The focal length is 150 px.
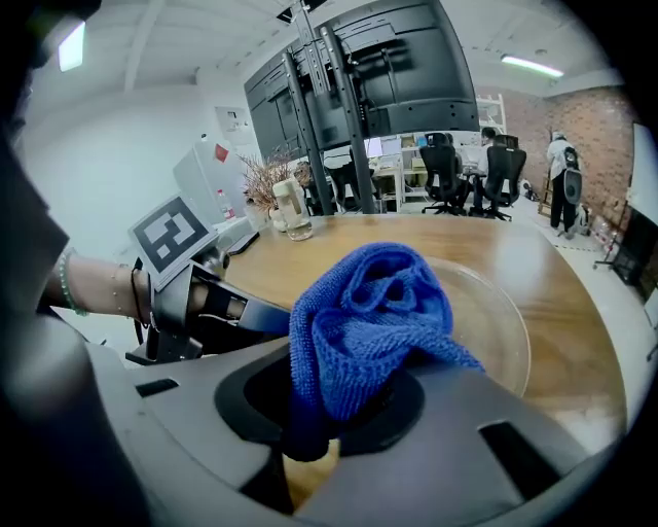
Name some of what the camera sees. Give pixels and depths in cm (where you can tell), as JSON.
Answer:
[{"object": "cloth", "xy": [370, 310], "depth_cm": 8.9}, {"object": "plate", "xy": [499, 320]}]

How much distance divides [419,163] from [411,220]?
269.3 cm

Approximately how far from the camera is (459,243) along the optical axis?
24.6cm

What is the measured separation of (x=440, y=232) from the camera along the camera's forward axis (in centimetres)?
29.4

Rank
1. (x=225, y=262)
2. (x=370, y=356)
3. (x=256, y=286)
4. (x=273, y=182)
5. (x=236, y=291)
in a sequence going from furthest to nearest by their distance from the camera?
1. (x=273, y=182)
2. (x=256, y=286)
3. (x=225, y=262)
4. (x=236, y=291)
5. (x=370, y=356)

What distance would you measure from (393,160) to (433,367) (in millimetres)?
2647

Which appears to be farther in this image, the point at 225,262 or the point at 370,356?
the point at 225,262

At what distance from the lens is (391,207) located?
2.228 meters

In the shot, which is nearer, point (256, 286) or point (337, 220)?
point (256, 286)

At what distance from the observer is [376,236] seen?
34.5 centimetres

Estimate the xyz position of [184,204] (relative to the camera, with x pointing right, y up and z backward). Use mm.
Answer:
(-123, 50, -103)

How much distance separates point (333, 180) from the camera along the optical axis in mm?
1883

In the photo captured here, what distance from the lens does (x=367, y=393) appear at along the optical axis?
0.062m

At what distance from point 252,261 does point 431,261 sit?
406mm

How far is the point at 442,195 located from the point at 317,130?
182.7 centimetres

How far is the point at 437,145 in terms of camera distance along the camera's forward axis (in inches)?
52.05

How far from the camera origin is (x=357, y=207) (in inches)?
75.43

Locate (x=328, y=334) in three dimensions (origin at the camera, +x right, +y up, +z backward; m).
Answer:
(0.001, -0.039, -0.079)
